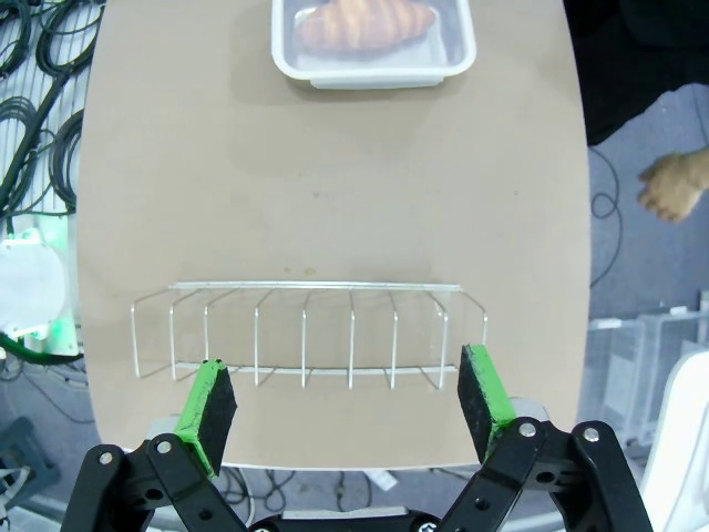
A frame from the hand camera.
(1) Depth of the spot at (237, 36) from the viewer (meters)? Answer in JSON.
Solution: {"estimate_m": 0.402}
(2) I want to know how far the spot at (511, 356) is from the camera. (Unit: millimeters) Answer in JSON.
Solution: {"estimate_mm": 408}
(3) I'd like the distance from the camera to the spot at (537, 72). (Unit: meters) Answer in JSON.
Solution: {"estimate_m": 0.395}
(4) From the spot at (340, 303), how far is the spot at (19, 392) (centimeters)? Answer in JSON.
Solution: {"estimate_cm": 193.8}
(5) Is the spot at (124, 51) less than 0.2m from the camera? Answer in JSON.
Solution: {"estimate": false}
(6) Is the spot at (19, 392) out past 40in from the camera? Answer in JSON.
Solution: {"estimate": true}
